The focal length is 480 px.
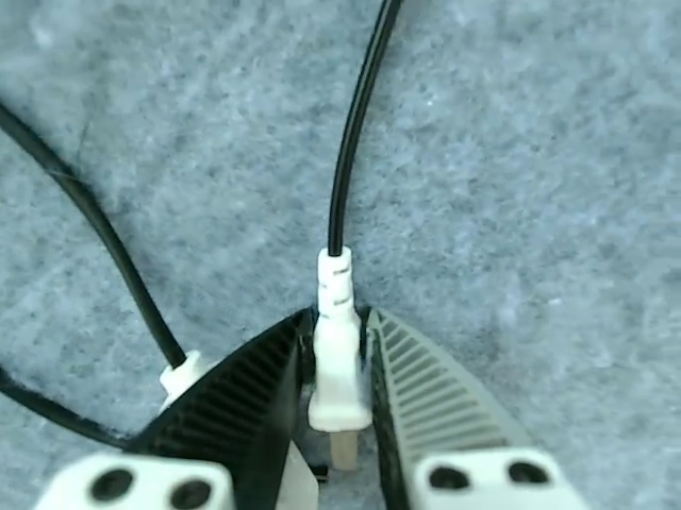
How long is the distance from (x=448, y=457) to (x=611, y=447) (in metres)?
0.092

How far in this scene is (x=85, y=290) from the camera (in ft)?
0.385

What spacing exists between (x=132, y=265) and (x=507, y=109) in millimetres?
89

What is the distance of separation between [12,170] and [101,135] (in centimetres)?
2.3

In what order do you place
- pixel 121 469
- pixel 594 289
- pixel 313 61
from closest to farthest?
1. pixel 121 469
2. pixel 313 61
3. pixel 594 289

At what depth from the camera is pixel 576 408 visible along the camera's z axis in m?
0.133

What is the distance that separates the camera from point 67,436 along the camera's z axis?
140 mm

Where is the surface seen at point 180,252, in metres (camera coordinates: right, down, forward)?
(-0.037, -0.001, 0.112)

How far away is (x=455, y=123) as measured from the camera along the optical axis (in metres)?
0.099

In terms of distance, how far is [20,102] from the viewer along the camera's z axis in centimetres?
9.8

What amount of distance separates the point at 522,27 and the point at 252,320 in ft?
0.285

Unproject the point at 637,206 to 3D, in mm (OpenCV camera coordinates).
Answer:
(66, -11, 107)

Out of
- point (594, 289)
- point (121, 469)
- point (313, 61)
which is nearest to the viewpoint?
point (121, 469)

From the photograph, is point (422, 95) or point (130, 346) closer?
point (422, 95)

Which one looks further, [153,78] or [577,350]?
[577,350]

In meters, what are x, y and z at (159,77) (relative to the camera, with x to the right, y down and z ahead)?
(-0.036, -0.036, 0.095)

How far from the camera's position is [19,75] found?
96 mm

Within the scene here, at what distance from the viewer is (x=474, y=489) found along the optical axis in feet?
0.227

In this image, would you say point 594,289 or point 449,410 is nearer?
point 449,410

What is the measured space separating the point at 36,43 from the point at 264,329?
77 mm

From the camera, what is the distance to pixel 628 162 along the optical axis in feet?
0.337

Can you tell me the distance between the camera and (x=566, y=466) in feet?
0.467

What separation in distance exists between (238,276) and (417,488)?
6.4 centimetres
